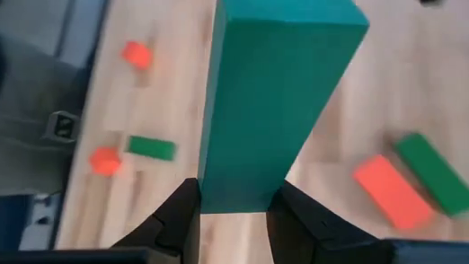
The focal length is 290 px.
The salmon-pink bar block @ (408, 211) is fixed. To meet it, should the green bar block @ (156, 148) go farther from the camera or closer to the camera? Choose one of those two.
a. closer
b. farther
a. closer
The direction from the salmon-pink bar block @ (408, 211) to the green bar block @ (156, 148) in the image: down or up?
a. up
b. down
a. up
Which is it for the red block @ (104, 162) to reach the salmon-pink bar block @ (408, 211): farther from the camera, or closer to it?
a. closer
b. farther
a. closer
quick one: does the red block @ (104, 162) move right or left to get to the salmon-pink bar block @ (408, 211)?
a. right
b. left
a. right
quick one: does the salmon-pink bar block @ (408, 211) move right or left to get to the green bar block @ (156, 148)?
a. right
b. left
b. left
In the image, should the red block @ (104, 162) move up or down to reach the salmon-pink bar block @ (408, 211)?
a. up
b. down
b. down
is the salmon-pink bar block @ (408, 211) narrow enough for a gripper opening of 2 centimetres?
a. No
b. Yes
a. No
